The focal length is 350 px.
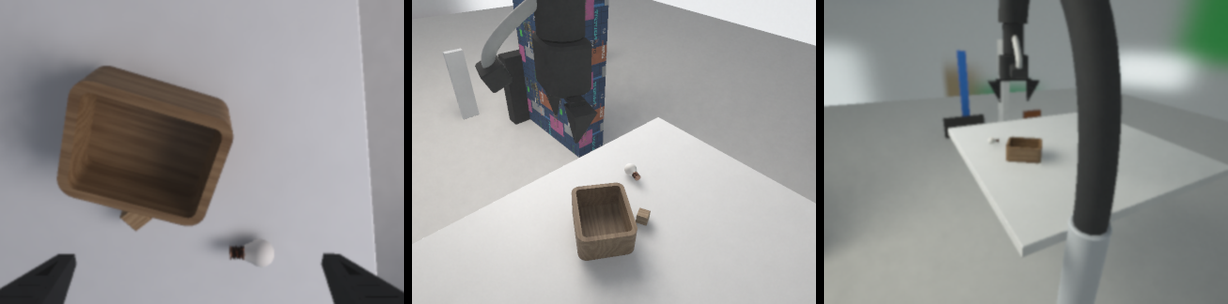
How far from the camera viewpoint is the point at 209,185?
0.264 m

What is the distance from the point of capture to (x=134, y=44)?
0.271 m

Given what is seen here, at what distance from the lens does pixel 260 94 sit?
0.287 m

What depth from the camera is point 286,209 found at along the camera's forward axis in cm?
33.5

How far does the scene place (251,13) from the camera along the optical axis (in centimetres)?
26.0

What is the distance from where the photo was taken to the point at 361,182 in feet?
1.053

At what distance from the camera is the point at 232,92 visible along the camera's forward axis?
0.286 metres

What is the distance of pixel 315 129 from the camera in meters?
0.299
